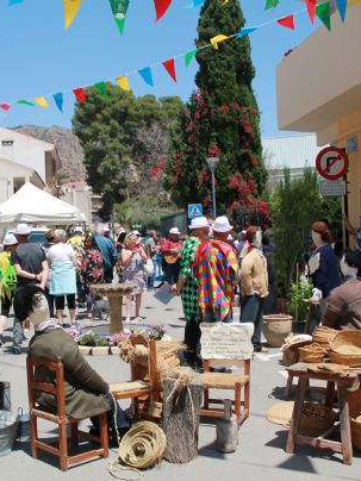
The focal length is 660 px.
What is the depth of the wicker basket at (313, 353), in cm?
574.2
